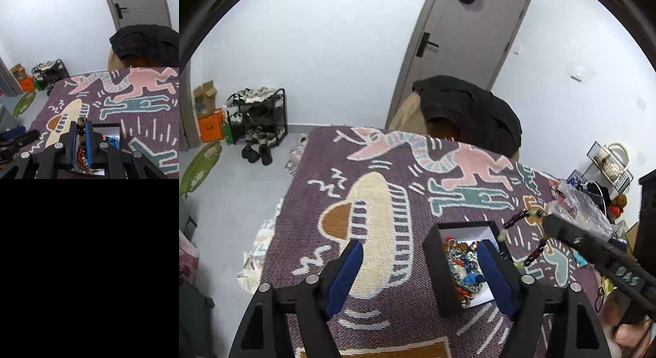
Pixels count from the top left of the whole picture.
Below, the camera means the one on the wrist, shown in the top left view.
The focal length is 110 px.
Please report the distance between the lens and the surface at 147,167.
roughly 0.049 m
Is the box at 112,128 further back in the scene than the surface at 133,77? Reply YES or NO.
NO
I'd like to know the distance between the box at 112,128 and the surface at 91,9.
roughly 1.560 m
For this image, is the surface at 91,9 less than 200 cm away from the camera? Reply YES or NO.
YES
